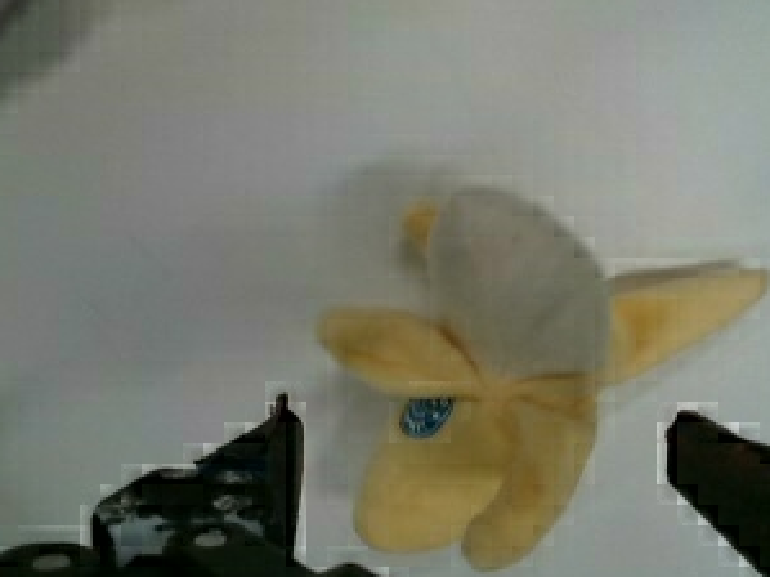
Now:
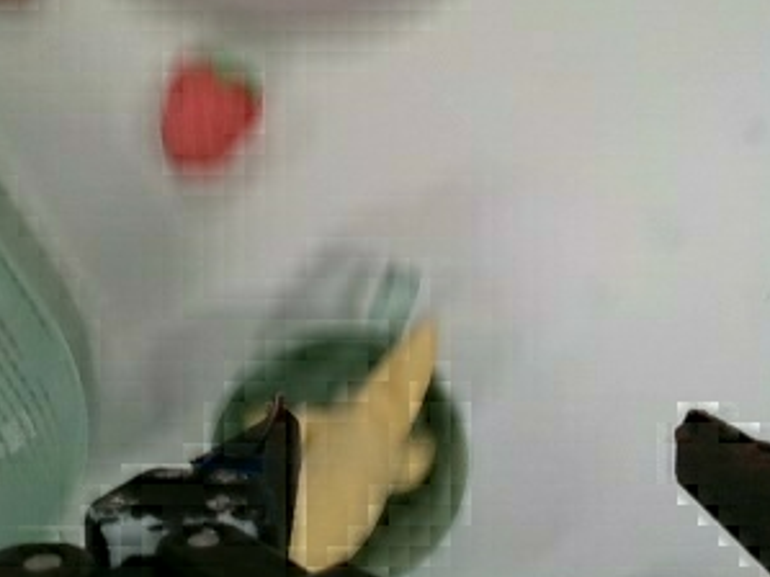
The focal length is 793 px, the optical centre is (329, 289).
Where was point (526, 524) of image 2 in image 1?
out of view
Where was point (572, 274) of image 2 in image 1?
out of view
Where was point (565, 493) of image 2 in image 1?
out of view
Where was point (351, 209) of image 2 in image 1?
out of view
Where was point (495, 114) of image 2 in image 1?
out of view
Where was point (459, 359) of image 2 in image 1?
out of view
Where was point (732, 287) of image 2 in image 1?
out of view
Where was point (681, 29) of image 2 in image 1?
out of view
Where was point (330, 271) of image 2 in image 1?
out of view
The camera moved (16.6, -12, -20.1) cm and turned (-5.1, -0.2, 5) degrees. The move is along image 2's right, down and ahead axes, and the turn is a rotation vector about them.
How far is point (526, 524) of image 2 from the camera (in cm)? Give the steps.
Same point in image 1: out of view, so can't triangulate
Depth: about 41.7 cm
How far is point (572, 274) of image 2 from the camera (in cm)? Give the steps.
Same point in image 1: out of view, so can't triangulate
Depth: about 41.8 cm
